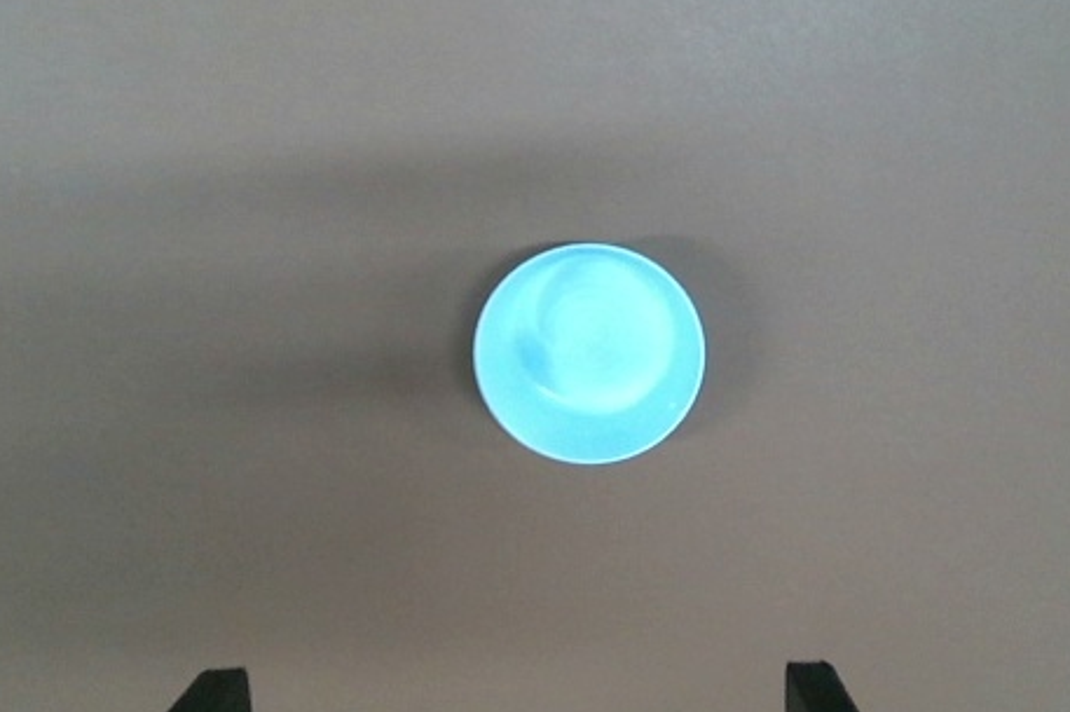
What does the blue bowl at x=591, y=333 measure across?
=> Measured across, the blue bowl at x=591, y=333 comes to 12.2 centimetres.
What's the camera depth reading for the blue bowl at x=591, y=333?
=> The scene depth at the blue bowl at x=591, y=333 is 50.6 centimetres.
